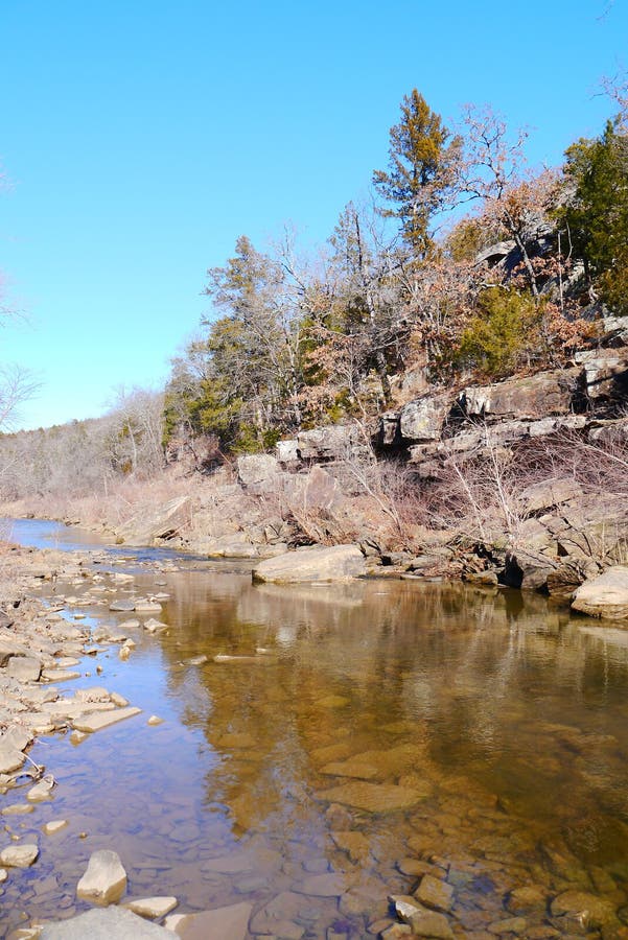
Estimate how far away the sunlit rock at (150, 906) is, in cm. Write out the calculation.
Edges: (122, 905), (177, 903)
True size ≈ 33.6 cm
Size in the image = √((177 - 122)² + (905 - 903)²) = 55 px
Focal length ≈ 640 px
Distance from the camera = focal length · true size / size in the image = 640 · 33.6 / 55 = 391.0 cm
